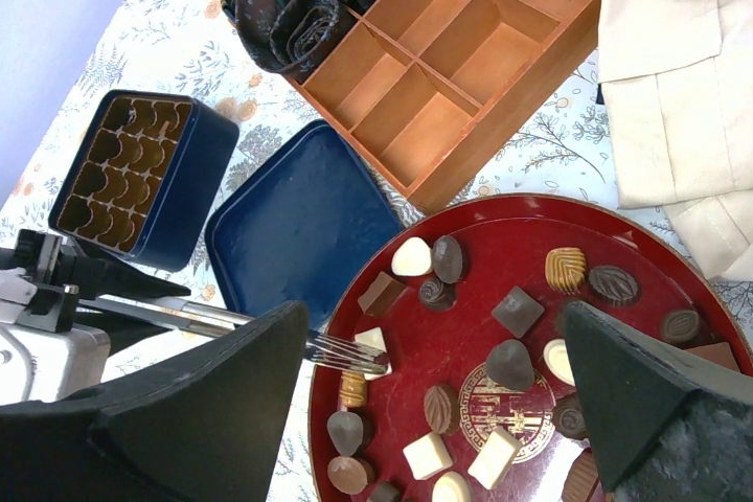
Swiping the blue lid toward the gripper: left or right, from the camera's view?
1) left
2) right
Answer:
2
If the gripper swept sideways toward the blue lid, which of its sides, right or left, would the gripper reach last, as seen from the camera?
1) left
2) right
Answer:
1
